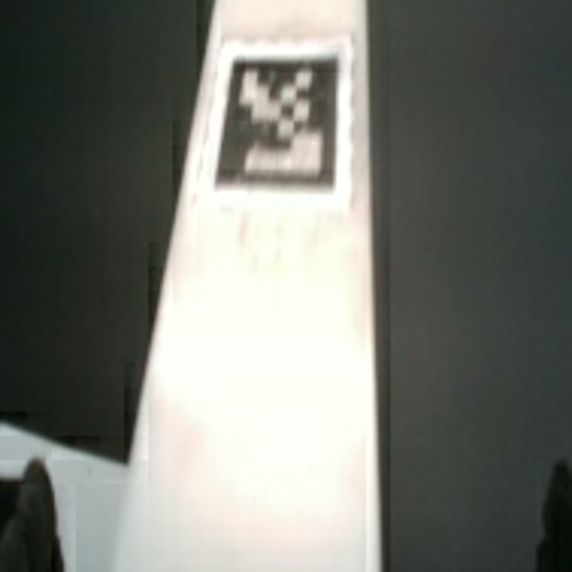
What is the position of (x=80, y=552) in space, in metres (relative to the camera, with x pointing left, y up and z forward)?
(0.051, -0.037, 0.118)

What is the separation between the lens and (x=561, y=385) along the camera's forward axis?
0.411 ft

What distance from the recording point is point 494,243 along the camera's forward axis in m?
0.144

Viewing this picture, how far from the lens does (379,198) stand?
15.5cm

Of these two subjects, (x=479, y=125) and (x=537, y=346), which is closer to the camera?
(x=537, y=346)

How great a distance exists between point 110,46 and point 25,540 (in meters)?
0.158

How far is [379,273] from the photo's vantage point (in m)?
0.143

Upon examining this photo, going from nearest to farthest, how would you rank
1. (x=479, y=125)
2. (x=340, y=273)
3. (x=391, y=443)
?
(x=340, y=273) < (x=391, y=443) < (x=479, y=125)

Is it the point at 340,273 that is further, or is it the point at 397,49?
the point at 397,49

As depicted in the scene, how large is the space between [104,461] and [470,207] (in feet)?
0.378

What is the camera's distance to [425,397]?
12.7 cm

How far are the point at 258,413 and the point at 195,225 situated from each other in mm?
23

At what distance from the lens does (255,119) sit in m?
0.084

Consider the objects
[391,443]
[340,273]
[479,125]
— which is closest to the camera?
[340,273]

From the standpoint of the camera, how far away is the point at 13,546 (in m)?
0.067

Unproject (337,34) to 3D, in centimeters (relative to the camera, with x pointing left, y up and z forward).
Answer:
(-1.0, 2.7, 9.1)

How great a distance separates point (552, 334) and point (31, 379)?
0.483 ft

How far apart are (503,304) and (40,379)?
0.134 metres

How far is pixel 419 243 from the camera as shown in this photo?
14.7cm

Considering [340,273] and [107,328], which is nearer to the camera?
[340,273]

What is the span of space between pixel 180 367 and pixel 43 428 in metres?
0.088

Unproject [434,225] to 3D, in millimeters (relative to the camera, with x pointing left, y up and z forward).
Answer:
(-46, 11, 149)

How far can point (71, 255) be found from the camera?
158 millimetres
